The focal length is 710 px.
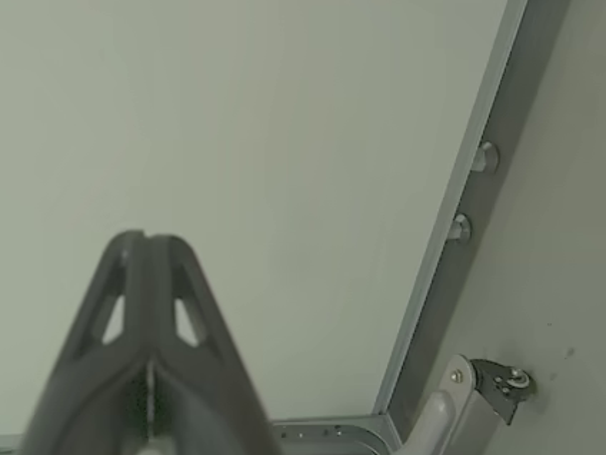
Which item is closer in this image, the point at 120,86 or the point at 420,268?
the point at 120,86

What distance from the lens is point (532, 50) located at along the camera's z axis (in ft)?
2.705

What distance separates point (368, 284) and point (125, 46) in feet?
1.393

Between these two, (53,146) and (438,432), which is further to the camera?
(438,432)

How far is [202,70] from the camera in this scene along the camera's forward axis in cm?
66.8

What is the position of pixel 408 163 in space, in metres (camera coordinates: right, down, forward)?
(0.108, -0.069, 0.803)

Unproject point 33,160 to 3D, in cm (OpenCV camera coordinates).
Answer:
(-26.5, -6.6, 66.2)

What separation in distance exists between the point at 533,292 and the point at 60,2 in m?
0.583

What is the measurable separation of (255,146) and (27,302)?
0.311m

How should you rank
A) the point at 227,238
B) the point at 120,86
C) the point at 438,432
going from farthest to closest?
the point at 438,432
the point at 227,238
the point at 120,86

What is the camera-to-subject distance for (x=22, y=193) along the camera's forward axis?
678 millimetres

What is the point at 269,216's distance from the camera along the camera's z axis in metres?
0.790

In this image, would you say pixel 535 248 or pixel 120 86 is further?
pixel 535 248

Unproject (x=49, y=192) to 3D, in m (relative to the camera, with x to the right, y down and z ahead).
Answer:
(-0.257, -0.035, 0.687)

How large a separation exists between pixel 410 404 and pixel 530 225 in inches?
14.37

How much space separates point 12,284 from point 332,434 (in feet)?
1.653

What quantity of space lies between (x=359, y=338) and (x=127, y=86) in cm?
46.4

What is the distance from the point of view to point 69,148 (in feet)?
2.193

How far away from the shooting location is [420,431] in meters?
0.886

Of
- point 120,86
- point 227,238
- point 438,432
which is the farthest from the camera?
point 438,432

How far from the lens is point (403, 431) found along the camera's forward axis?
1.083 metres

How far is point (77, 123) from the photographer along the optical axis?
65.6 centimetres

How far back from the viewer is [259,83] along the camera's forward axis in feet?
2.277
